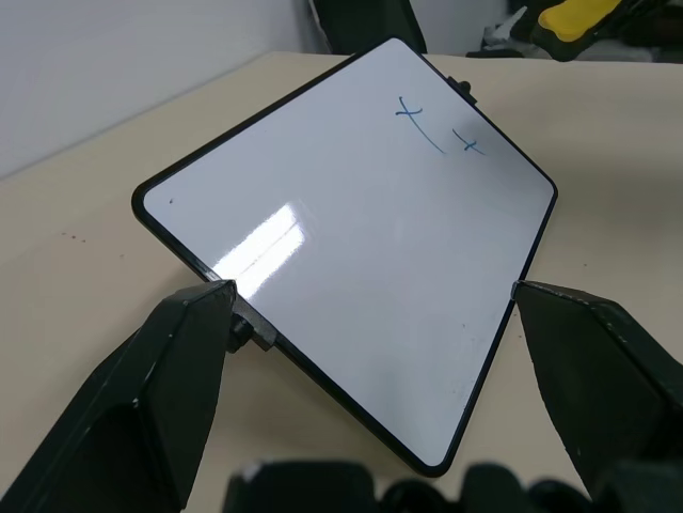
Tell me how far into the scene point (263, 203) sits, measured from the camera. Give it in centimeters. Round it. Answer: 23 cm
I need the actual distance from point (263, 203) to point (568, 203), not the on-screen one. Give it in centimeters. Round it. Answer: 27 cm
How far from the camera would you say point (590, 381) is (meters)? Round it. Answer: 0.07 m
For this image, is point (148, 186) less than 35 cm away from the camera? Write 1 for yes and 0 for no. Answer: 1
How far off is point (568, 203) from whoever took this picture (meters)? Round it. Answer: 0.36 m
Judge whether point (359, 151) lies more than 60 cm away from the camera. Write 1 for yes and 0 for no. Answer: 0
